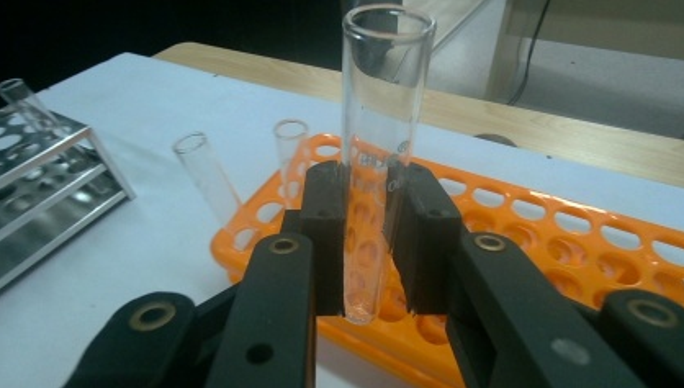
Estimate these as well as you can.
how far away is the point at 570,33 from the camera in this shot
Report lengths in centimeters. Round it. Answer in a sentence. It's roughly 120 cm from the lens.
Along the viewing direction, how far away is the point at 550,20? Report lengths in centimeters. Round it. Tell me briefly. Estimated at 120 cm.
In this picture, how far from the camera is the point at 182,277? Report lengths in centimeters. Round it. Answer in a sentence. That's 25 cm.
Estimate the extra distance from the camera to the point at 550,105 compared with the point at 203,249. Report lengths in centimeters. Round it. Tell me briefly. Around 124 cm, I think.
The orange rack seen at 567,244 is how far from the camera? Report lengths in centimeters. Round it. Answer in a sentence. The orange rack seen at 567,244 sits about 19 cm away.
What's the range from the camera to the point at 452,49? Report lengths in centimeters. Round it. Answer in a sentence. The depth is 205 cm.
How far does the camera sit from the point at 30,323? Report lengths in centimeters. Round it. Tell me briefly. 23 cm or so.
